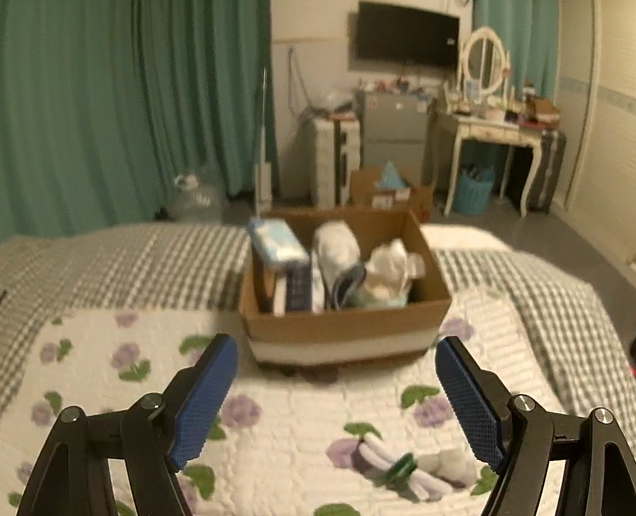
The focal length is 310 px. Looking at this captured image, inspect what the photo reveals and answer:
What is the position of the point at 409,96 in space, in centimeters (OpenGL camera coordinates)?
(52.7, 95.0, -158.0)

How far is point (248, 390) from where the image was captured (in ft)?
1.034

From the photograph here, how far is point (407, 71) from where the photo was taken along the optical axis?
5.877 ft

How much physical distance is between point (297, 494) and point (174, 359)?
0.729 ft

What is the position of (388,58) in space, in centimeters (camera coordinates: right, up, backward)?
(44.7, 132.3, -170.1)

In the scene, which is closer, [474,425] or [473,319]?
[474,425]

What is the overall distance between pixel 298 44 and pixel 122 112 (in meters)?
1.206

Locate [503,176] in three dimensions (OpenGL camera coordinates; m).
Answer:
(1.539, 0.687, -2.176)

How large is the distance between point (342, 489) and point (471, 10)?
263.6cm

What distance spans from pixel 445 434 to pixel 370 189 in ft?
4.886

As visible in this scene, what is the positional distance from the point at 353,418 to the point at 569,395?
280 mm

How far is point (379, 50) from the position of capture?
166.3 cm

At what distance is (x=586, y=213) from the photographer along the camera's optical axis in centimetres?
167.3

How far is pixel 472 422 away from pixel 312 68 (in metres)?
2.147

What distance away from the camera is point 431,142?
6.687 feet

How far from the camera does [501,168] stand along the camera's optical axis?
7.051 feet

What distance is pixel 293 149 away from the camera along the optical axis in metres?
2.081

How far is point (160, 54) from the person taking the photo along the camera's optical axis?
5.178 ft

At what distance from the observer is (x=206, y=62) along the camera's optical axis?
171.5 cm

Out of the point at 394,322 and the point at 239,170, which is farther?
the point at 239,170

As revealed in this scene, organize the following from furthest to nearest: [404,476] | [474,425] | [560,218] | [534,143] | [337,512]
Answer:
[560,218], [534,143], [404,476], [337,512], [474,425]

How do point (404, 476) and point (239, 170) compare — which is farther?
point (239, 170)

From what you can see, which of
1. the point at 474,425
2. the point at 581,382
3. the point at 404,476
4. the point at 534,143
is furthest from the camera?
the point at 534,143
